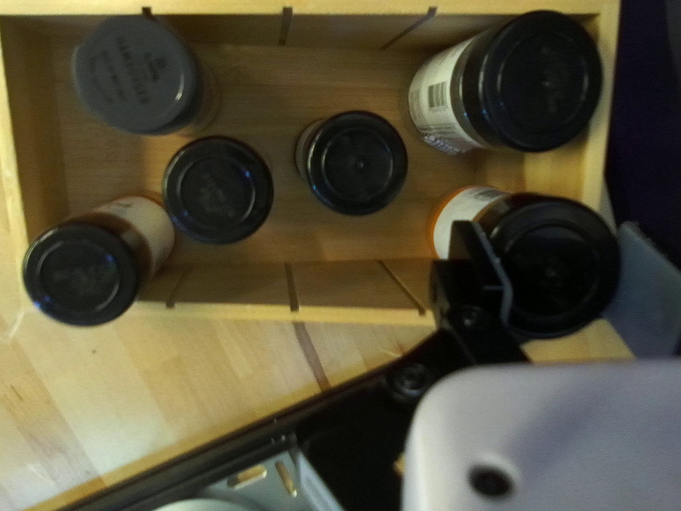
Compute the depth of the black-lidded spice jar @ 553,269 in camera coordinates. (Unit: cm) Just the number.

14.7

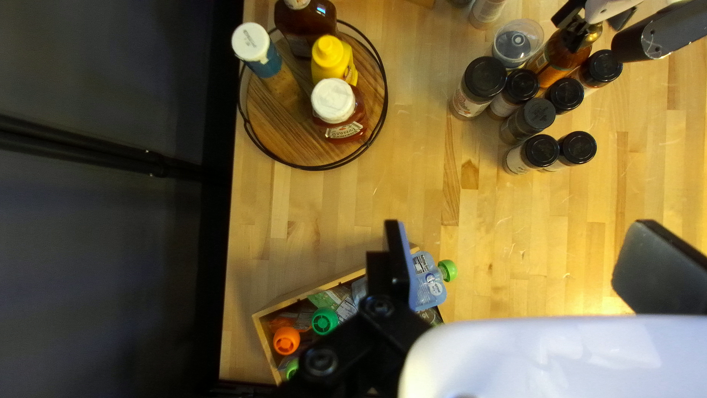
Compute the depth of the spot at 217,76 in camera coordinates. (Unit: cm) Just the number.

89.7

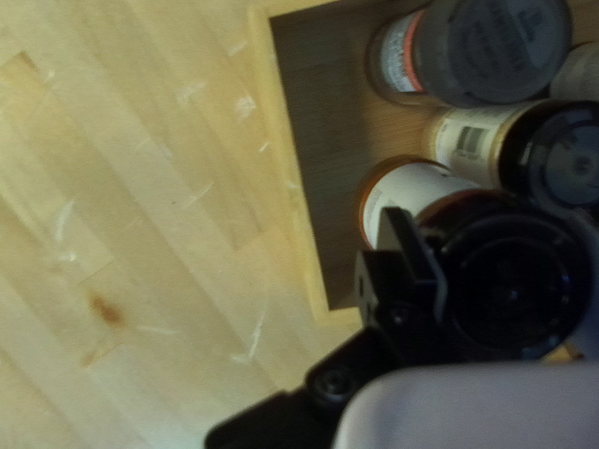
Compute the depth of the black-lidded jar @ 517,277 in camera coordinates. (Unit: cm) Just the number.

14.1

